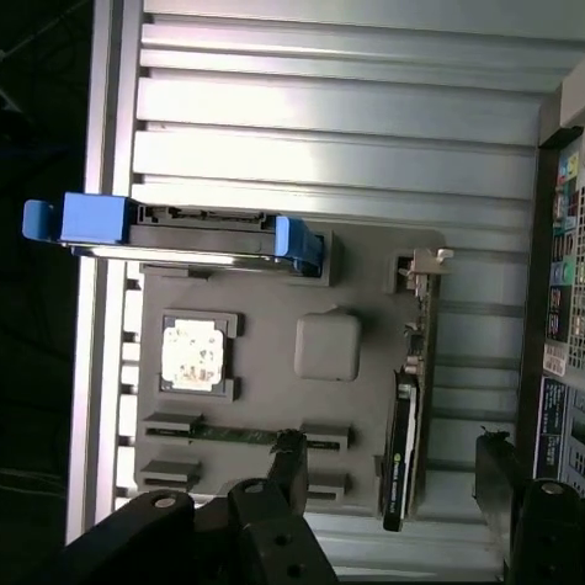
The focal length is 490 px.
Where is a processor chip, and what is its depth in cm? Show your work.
Position in the image: (191, 354)
Edges: (190, 389), (195, 320)
Size in pixels = √((195 − 190)² + (389 − 320)²) = 69 px
Actual size ≈ 4.9 cm
Distance from the camera = focal length × actual size / size in pixels = 490 × 4.9 / 69 = 34.8 cm
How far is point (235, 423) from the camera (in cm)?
35.9
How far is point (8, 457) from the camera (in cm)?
122.9
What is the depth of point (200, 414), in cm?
35.6
